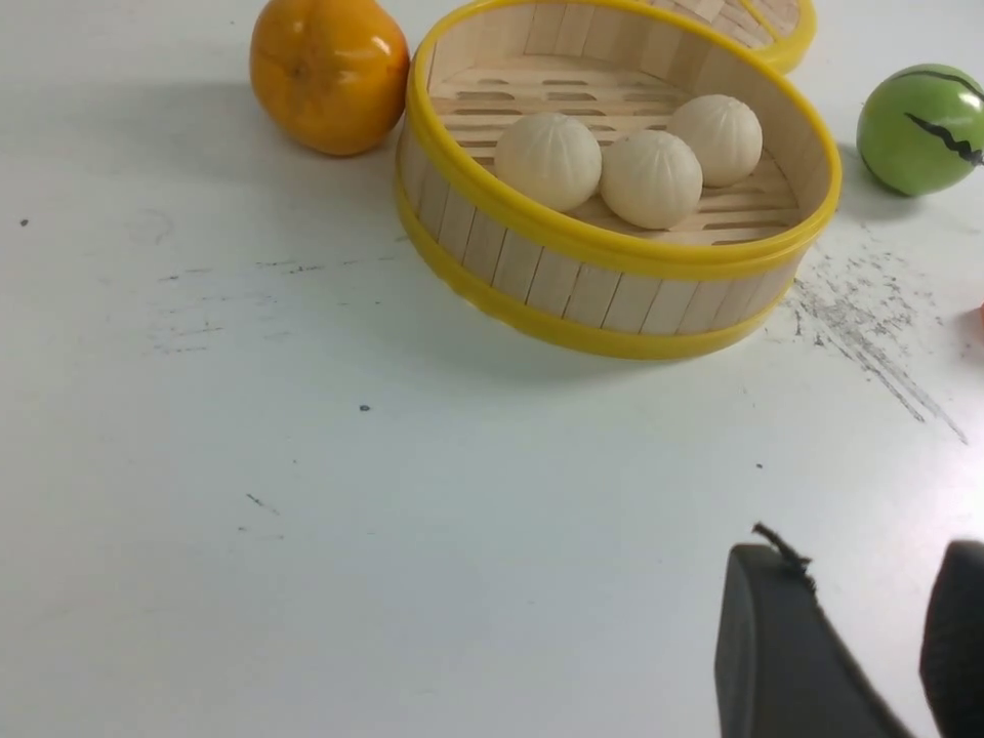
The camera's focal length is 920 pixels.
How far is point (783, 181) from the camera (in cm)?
49.0
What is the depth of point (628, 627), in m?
0.35
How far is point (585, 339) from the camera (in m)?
0.43
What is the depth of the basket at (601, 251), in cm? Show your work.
Actual span ≈ 19.6 cm
Edge pixels: (405, 116), (815, 239)
Apparent span = √((815 - 405)² + (239 - 116)²) = 428 px
Distance = focal length · actual span / apparent span = 920 · 19.6 / 428 = 42.1 cm
